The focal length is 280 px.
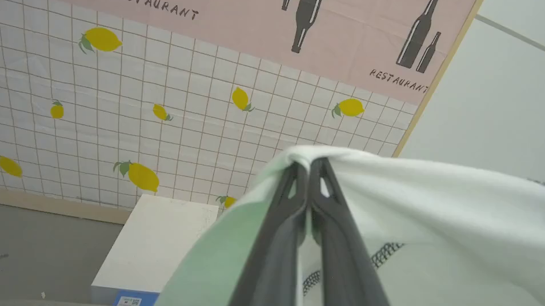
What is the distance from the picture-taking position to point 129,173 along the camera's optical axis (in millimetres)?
800

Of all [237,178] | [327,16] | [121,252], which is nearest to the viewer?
[327,16]

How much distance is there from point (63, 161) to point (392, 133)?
0.882 m

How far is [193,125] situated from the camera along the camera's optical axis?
73.0 centimetres

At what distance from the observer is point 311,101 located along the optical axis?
0.706 m

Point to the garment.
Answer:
[450,221]

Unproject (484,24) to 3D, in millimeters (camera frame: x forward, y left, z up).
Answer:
(773, -648, 395)

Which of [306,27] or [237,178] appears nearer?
[306,27]

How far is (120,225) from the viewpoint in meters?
0.897

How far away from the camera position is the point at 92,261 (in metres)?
0.795

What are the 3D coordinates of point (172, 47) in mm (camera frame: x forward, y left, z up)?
(627, 217, 233)

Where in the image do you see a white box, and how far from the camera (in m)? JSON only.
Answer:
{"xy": [156, 244], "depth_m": 0.723}

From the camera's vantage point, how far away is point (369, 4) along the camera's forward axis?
23.26 inches

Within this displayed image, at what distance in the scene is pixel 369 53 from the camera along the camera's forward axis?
64.6cm

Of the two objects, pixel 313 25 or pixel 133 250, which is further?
pixel 133 250

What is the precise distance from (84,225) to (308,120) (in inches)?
28.53

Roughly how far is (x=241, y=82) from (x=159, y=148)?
0.924 feet

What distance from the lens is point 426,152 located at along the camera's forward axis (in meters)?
1.020

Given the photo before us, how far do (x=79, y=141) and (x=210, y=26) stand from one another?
0.449 meters
